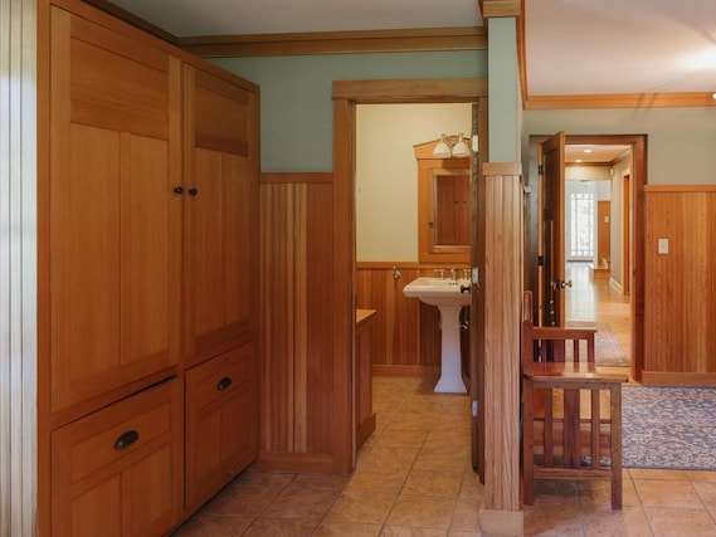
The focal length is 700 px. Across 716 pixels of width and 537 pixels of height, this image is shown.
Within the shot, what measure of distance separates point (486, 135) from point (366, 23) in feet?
2.55

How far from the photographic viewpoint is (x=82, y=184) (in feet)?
7.17

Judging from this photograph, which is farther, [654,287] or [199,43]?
[654,287]

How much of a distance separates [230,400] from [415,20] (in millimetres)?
1970

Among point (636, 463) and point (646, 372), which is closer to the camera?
point (636, 463)

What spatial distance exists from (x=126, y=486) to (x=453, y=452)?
6.62 ft

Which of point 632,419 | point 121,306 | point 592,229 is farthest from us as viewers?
point 592,229

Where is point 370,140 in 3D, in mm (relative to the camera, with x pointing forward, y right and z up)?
(5925, 107, 1085)

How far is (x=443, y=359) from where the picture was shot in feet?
17.6

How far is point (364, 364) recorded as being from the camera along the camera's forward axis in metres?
4.05

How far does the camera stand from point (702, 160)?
17.8 feet

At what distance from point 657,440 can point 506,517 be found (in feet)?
5.65

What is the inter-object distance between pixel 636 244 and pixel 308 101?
3277mm

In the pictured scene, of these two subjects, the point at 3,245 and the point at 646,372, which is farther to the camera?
the point at 646,372

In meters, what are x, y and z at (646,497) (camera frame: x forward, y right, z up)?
(3.23, 1.34, -1.06)

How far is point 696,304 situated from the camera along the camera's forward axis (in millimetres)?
5465

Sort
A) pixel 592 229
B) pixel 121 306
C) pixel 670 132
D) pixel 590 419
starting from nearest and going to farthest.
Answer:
pixel 121 306
pixel 590 419
pixel 670 132
pixel 592 229

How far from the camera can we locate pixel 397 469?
365 cm

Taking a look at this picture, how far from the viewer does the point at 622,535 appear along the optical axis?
284cm

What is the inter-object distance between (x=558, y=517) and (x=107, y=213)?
2228 millimetres

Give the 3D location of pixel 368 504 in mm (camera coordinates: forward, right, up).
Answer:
(3177, 46, -1072)

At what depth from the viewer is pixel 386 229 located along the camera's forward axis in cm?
593

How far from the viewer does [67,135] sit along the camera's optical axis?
211 centimetres
